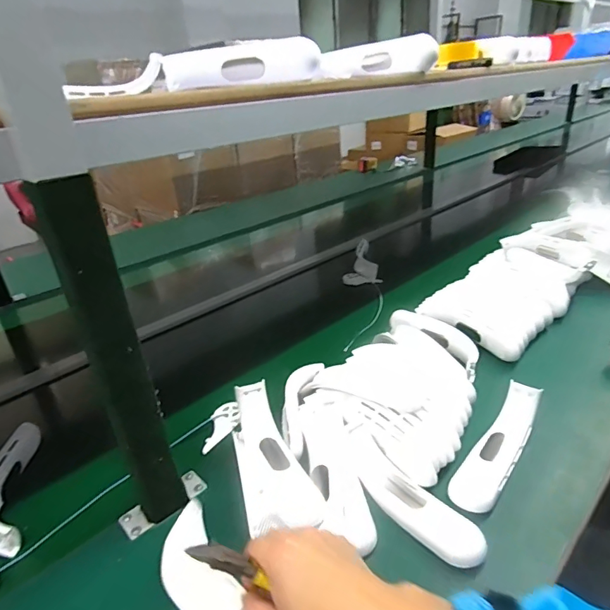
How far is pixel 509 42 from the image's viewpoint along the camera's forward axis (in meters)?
0.89

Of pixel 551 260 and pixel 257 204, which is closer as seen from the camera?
pixel 551 260

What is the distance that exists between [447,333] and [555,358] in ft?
0.61

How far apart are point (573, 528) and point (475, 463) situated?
115mm

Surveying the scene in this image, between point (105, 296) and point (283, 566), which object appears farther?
point (105, 296)

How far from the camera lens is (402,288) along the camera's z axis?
1047 mm

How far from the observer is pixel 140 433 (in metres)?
0.47

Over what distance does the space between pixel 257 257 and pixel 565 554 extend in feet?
7.93

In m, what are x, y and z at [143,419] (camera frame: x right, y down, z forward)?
(-0.172, 0.123, 0.467)

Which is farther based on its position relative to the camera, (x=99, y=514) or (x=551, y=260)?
(x=551, y=260)

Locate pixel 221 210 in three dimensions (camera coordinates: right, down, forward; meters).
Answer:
(-0.420, -0.477, 2.201)

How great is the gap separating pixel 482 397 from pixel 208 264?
180.8 centimetres

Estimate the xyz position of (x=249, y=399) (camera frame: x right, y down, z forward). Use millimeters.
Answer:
(-74, 126, 583)

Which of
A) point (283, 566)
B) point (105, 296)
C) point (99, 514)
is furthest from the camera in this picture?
point (99, 514)

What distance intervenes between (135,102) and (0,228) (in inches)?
41.12

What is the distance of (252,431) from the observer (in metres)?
0.57

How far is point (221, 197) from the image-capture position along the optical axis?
216.8 cm

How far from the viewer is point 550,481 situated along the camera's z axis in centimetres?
56.4

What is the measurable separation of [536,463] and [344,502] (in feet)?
0.97

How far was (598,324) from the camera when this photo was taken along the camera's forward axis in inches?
33.45

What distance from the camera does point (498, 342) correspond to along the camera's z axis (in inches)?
29.60

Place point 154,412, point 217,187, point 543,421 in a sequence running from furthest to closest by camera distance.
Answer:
point 217,187
point 543,421
point 154,412

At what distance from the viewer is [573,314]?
882 millimetres
